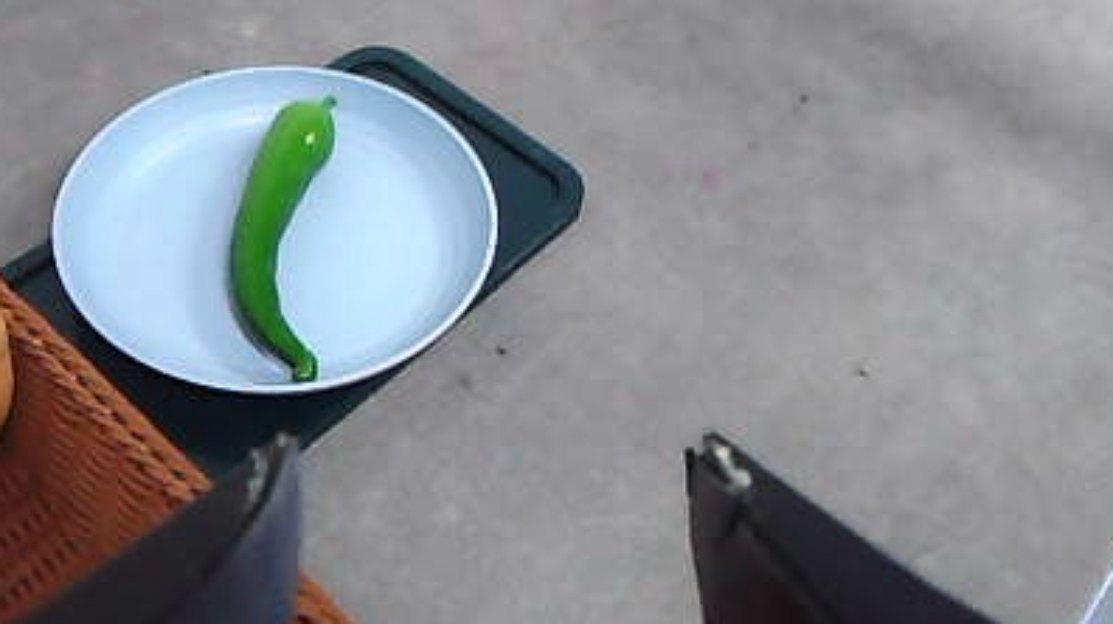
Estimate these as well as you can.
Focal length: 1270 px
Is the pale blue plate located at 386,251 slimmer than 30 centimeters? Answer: Yes.
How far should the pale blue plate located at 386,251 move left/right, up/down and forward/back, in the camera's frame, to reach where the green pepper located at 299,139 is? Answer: 4.4 centimeters to the left / 5.5 centimeters up / 1.0 centimeters forward.
